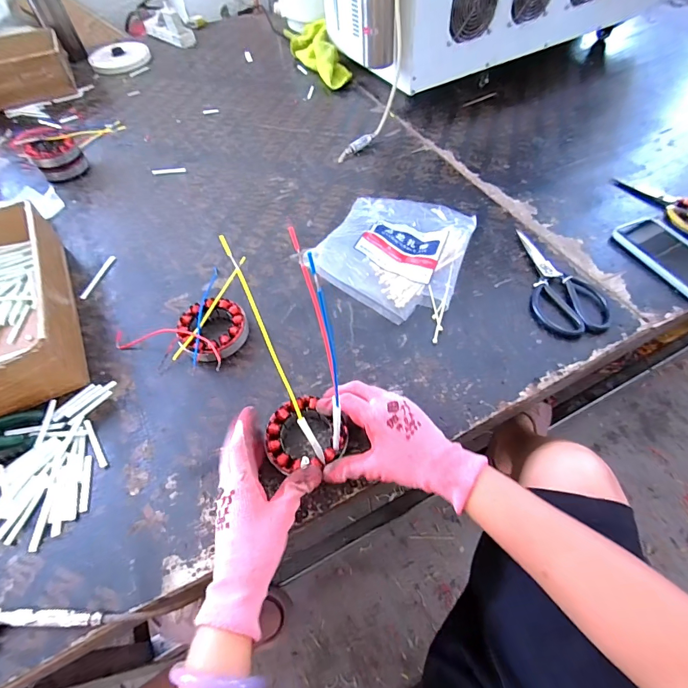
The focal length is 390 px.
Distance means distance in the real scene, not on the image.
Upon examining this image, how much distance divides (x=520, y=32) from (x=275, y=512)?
3.407ft

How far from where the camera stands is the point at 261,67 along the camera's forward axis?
0.998 m

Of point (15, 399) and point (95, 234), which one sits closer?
point (15, 399)

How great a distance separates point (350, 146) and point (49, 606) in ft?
2.565

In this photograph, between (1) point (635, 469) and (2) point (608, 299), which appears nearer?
(2) point (608, 299)

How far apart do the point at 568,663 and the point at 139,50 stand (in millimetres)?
1507

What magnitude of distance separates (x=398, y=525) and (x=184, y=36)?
4.638 feet

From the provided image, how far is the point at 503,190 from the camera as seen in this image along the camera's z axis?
664mm

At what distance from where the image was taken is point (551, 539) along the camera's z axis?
0.305m

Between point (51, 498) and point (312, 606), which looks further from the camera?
point (312, 606)

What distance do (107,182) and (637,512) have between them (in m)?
1.318

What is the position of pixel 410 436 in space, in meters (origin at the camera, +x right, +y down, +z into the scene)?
(0.062, 0.085, 0.360)

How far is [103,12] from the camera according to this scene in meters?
1.387

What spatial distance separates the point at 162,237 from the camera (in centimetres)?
64.8

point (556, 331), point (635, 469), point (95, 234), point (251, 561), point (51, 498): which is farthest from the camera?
point (635, 469)

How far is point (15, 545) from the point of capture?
0.391 metres

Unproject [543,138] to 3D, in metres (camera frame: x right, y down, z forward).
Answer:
(0.403, -0.416, 0.761)

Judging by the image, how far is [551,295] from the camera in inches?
20.80

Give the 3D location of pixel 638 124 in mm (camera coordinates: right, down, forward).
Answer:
(603, -451, 769)

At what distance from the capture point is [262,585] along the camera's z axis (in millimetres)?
315

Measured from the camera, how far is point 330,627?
0.798 m

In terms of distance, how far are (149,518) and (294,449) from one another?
15.7 centimetres

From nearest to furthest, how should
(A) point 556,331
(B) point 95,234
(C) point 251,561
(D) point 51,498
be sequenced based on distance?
(C) point 251,561, (D) point 51,498, (A) point 556,331, (B) point 95,234
